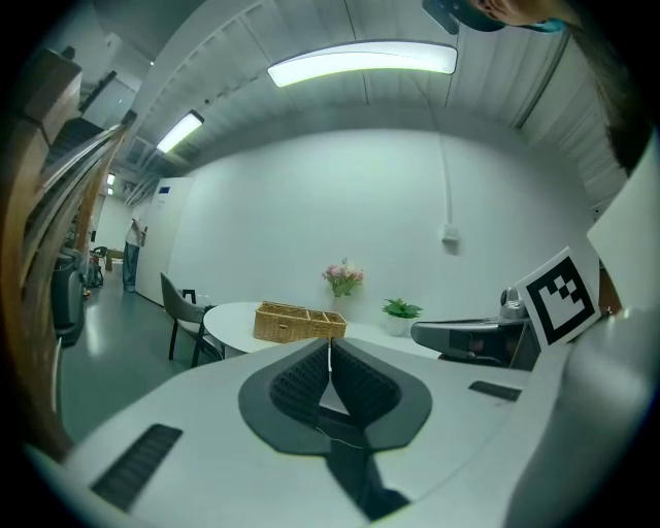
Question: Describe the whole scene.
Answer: A fisheye camera looks over a dark two-fingered gripper at a room with white walls and long ceiling lights. A wicker basket sits on a white table, with pink flowers and a green potted plant nearby and a chair to the left. Further back on the left, a person stands near a tall white cabinet or door, and a black-and-white square marker is on the right.

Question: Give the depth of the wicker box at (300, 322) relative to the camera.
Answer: roughly 49.7 centimeters

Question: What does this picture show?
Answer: It is a wide fisheye view past a dark gripper towards a white table with a wicker basket and plants, in a room with white walls.

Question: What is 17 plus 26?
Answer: 17 plus 26 is 43.

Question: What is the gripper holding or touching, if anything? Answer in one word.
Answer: Nothing

